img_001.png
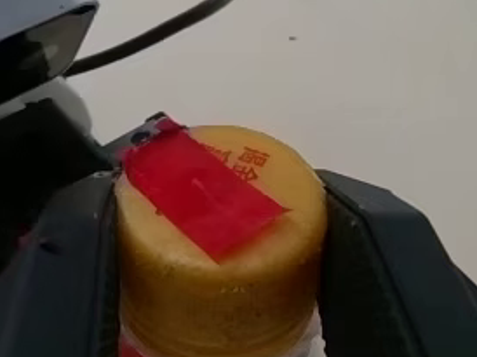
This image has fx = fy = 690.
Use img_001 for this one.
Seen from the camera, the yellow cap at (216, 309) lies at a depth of 8.6 centimetres.
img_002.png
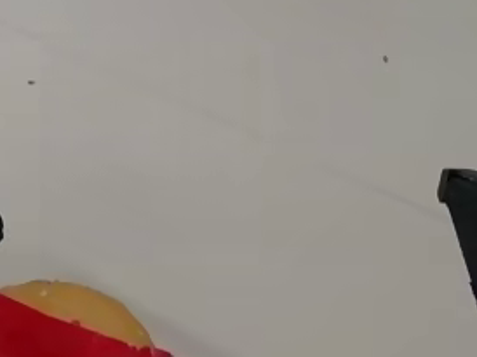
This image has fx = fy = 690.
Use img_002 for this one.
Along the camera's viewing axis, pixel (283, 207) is 35.6 centimetres out.
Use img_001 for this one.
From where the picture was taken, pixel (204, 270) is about 8.3 centimetres away.
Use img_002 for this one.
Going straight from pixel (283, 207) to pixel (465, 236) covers 25.2 centimetres.
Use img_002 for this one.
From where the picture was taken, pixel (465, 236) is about 10.4 centimetres away.
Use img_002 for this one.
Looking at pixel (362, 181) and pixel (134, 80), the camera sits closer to pixel (362, 181).
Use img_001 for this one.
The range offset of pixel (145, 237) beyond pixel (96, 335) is 2.1 centimetres.
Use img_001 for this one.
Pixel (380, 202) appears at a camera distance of 8.7 centimetres.
